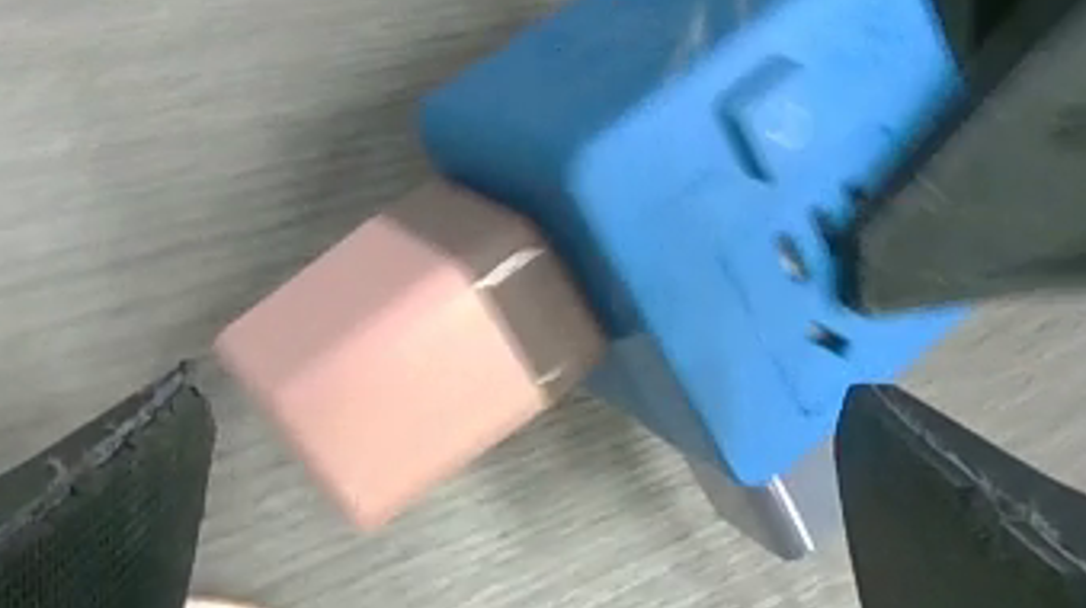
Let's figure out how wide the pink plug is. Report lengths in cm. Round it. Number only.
4
